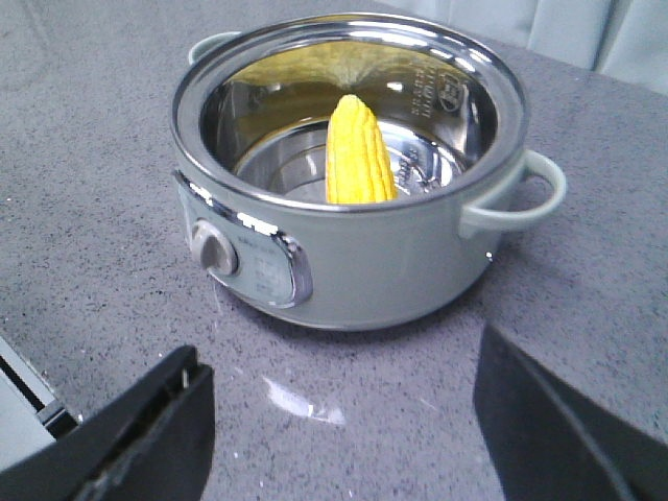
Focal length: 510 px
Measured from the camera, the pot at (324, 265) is 0.30 m away.
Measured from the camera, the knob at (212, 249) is 0.32 m away.
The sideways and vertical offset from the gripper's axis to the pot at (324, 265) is 0.01 m left and 0.05 m down.
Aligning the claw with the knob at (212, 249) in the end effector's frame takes 0.08 m left and 0.05 m down.
